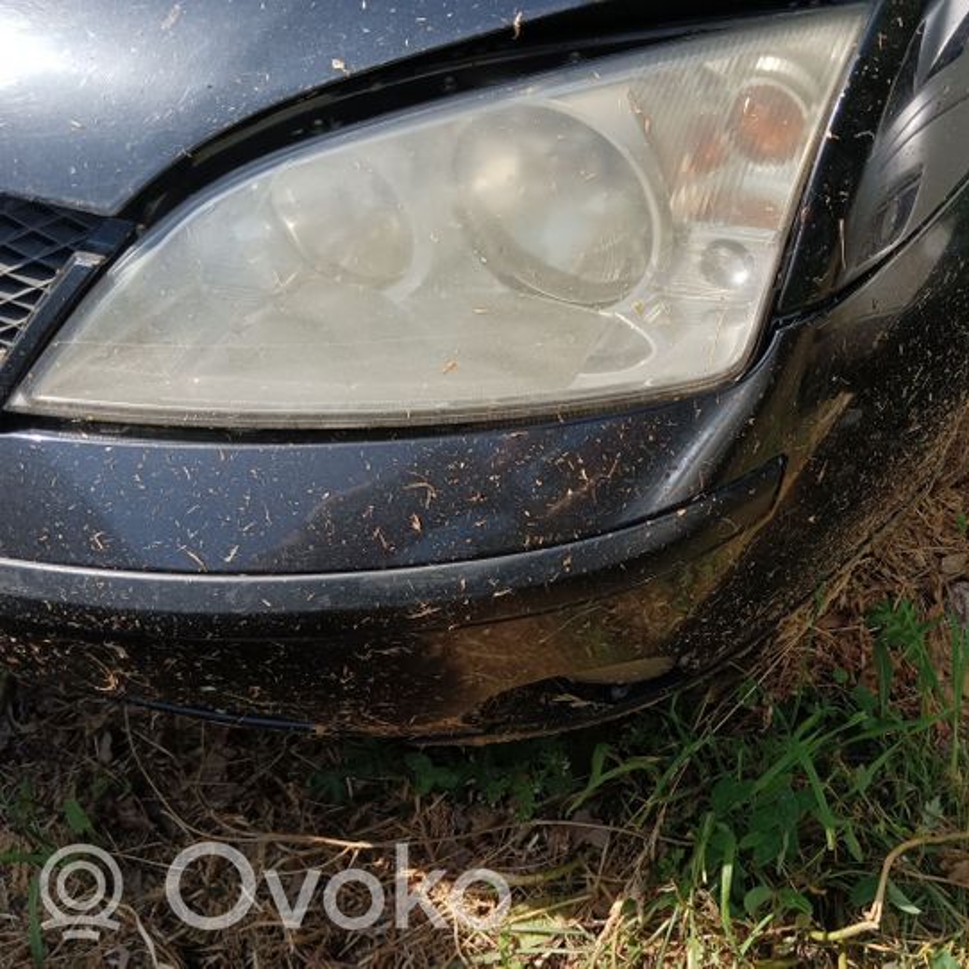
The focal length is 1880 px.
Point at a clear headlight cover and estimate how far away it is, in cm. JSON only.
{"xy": [476, 251], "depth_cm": 123.1}
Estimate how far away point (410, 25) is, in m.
1.203
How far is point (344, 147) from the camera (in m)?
1.220
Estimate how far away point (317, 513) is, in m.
1.224
